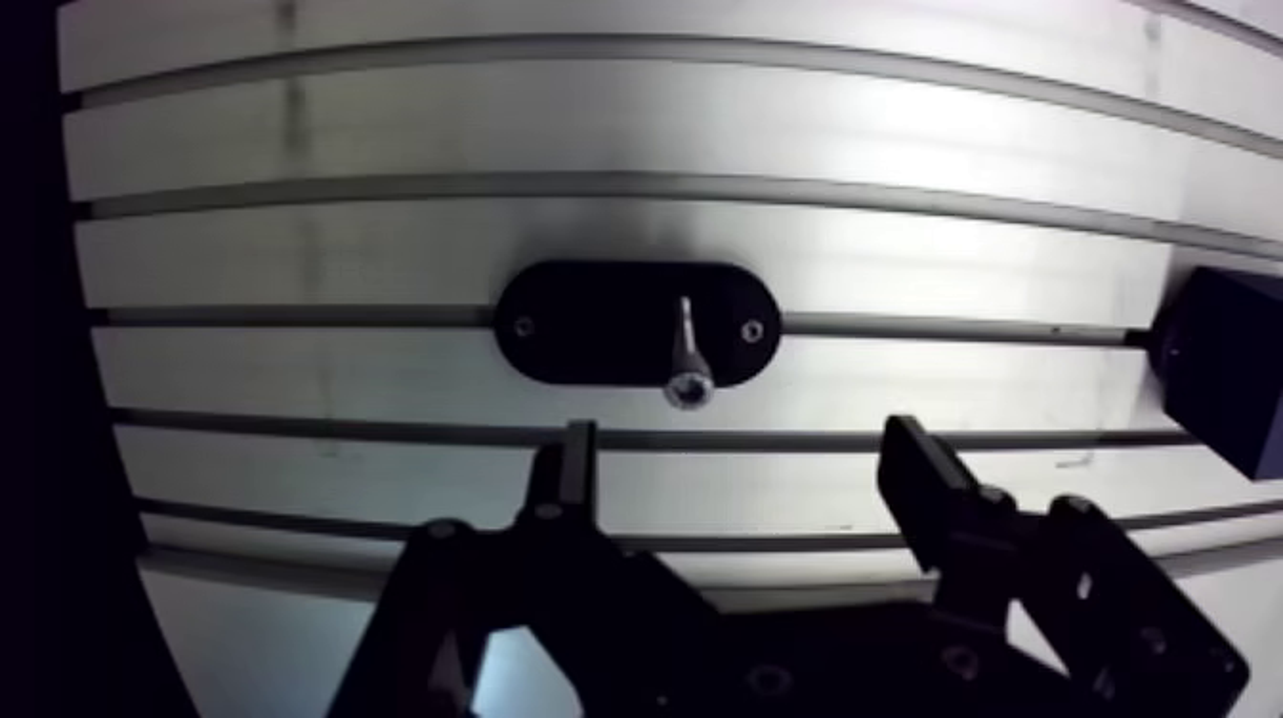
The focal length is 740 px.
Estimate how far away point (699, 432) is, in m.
0.294
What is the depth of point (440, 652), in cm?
9.6
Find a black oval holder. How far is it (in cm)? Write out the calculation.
Location: (636, 321)
Endpoints: (493, 332), (781, 337)
Size in pixels = √((781 − 493)² + (337 − 332)²) = 288 px
Physical size ≈ 10.4 cm
Distance from the camera = focal length × physical size ÷ size in pixels = 740 × 10.4 ÷ 288 = 26.7 cm
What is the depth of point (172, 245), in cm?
26.5
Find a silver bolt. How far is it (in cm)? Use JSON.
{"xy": [684, 358], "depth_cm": 22.7}
